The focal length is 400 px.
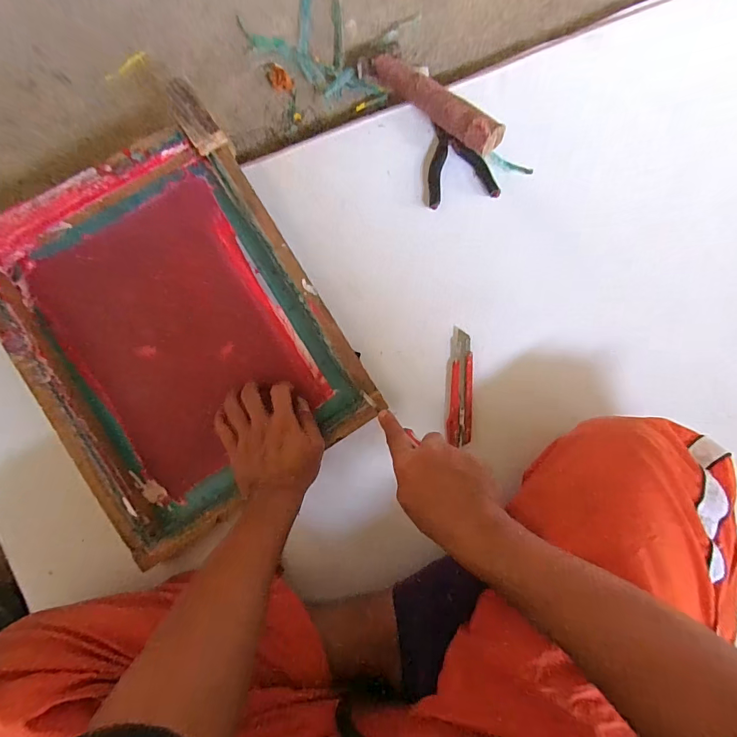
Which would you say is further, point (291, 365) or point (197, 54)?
point (197, 54)

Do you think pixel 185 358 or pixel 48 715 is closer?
pixel 48 715

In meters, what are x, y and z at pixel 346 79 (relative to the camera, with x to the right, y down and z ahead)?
(-0.033, -0.427, 0.593)

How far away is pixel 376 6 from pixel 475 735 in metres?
0.94

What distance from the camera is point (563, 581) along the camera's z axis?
0.34 metres

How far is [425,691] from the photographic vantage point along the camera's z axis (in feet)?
1.39

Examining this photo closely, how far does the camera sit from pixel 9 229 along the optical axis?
489 mm

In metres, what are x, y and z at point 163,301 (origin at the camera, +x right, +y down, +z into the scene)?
(-0.284, -0.093, 0.557)

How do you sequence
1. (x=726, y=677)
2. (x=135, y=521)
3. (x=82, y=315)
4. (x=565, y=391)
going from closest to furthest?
(x=726, y=677), (x=135, y=521), (x=82, y=315), (x=565, y=391)

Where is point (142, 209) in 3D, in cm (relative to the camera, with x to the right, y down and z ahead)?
(-31.0, -21.7, 54.9)

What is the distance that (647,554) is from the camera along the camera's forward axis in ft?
1.25

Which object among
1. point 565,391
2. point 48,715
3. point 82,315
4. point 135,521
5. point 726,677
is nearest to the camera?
point 726,677

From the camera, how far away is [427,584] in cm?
50.1

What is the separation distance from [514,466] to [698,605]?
9.87 inches

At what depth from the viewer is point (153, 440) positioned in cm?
53.6

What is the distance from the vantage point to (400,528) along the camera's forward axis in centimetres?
52.6

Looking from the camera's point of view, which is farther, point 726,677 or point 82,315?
point 82,315

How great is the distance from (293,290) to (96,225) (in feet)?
0.94

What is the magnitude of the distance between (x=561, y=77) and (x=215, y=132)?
0.50 meters

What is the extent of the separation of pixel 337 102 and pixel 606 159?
401 millimetres

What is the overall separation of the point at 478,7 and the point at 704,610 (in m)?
0.84

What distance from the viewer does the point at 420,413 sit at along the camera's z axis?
54.3cm

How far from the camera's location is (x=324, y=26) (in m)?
0.60
